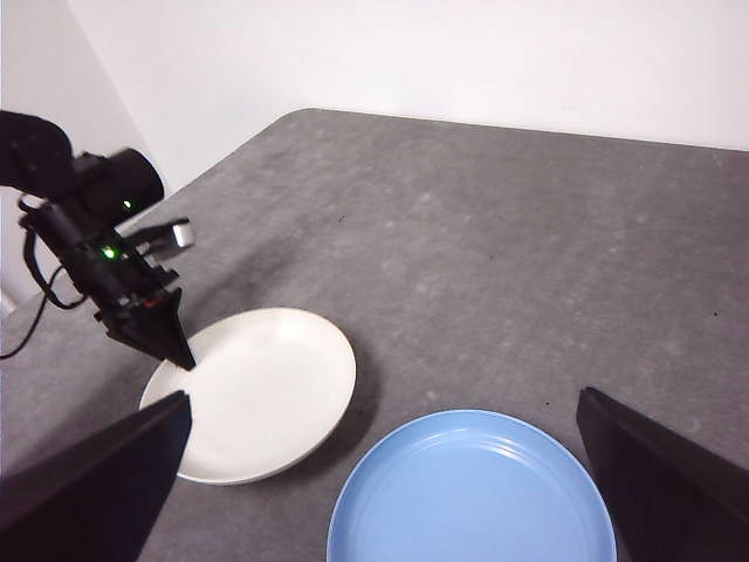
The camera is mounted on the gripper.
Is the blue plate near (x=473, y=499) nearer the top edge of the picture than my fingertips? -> No
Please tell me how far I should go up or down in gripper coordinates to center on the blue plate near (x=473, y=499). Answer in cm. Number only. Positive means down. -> 23
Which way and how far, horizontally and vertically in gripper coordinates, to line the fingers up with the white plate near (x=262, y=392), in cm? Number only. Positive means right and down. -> (-12, 22)
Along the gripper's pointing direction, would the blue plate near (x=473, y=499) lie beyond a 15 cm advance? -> Yes
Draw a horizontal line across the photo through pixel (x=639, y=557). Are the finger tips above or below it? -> Above
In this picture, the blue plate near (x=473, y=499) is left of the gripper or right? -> right
